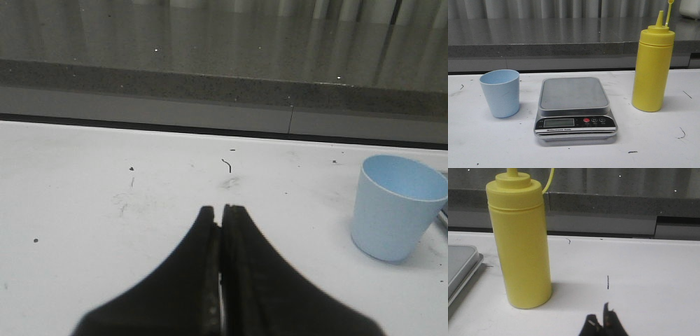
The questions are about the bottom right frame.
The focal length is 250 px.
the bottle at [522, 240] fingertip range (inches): 8.0
